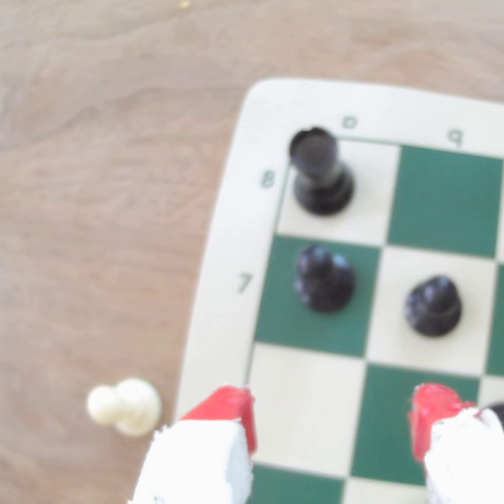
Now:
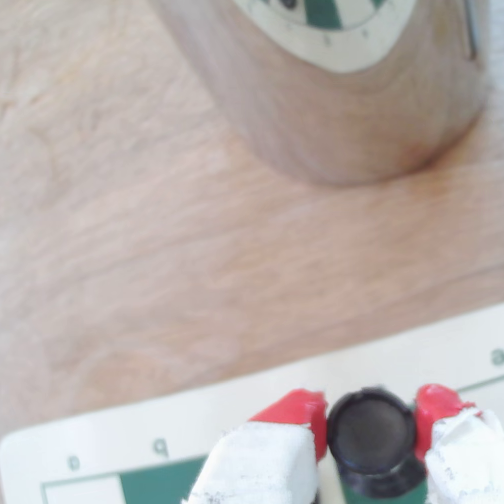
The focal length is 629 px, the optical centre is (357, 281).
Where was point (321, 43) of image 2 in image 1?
out of view
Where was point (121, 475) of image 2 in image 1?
[403, 148]
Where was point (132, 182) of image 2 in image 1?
out of view
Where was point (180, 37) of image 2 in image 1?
out of view
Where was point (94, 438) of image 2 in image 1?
[385, 108]
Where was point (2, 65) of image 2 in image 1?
out of view
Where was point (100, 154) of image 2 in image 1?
out of view
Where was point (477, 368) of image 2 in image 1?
out of view
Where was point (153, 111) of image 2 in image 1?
out of view
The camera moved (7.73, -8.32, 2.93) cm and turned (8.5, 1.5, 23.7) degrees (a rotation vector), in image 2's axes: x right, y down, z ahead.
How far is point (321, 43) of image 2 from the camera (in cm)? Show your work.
Same point in image 1: out of view, so can't triangulate
Depth by eye ≈ 14.6 cm
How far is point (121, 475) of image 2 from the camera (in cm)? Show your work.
Same point in image 1: (403, 148)
Lens distortion: too large to triangulate
Depth by eye ≈ 18.9 cm
